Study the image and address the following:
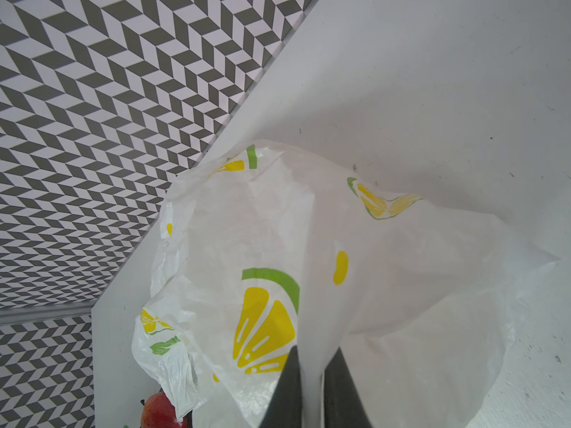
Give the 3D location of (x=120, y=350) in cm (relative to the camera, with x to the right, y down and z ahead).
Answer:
(-40.0, 31.1, 59.6)

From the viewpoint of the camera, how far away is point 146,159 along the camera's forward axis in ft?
1.500

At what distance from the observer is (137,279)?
0.573 metres

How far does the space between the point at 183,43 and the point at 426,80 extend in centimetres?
31.5

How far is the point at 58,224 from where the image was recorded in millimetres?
495

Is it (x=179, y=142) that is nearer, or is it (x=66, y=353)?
(x=179, y=142)

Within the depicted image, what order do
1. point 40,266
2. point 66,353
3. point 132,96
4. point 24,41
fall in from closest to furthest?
1. point 24,41
2. point 132,96
3. point 40,266
4. point 66,353

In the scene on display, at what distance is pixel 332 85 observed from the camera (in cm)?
30.2

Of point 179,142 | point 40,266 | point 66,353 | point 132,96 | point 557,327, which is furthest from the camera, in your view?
point 66,353

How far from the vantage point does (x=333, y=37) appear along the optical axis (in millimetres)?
312

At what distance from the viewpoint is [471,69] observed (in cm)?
21.0

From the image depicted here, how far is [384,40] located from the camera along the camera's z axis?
266 millimetres

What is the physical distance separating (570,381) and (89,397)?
1.008 m

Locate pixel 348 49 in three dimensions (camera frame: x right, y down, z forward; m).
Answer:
(0.079, -0.188, 0.294)

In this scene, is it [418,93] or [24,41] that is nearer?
[418,93]

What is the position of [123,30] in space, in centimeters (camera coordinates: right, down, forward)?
(-19.8, -21.1, 31.2)

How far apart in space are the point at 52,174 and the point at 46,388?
1.985ft

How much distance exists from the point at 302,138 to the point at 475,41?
192mm

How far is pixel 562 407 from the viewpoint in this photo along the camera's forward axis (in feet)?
0.481

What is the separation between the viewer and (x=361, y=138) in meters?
0.266

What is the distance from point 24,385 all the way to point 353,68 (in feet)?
3.297

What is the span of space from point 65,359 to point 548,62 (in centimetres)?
110.3

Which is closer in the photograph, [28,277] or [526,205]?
[526,205]
